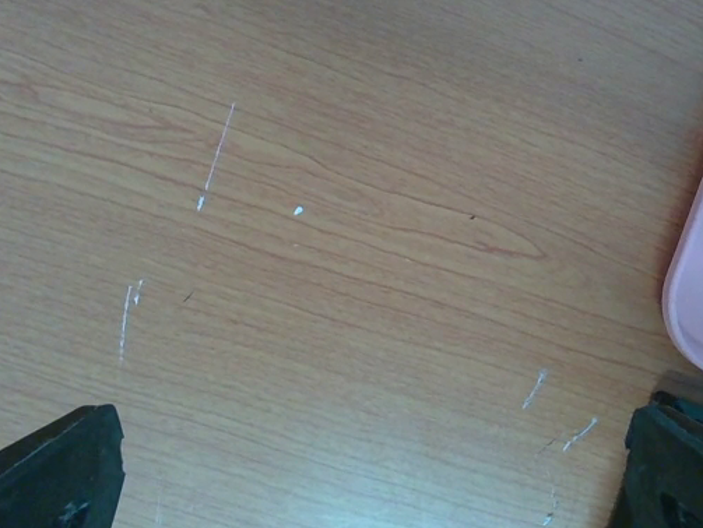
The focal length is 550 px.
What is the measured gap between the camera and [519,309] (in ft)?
0.783

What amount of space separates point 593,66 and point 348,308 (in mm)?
152

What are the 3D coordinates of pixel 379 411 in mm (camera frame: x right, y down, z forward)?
(12, 63, 237)

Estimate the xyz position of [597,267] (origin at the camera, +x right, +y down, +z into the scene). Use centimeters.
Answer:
(11.0, 0.2, 24.0)

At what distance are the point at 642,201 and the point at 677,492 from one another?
191 mm

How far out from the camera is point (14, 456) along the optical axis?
7.5 cm

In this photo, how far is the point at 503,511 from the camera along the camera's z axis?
24.2 cm

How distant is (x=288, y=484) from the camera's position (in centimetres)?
23.5

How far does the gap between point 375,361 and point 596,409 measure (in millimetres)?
103

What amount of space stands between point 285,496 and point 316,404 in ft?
0.135

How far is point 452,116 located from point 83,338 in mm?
179

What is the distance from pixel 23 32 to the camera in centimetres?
21.9

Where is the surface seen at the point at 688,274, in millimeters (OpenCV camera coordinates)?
(152, 5, 241)

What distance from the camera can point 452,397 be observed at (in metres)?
0.238

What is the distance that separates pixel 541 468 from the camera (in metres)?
0.243

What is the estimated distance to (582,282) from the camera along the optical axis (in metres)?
0.240

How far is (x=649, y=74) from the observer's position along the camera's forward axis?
237 millimetres

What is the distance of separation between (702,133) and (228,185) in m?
0.213
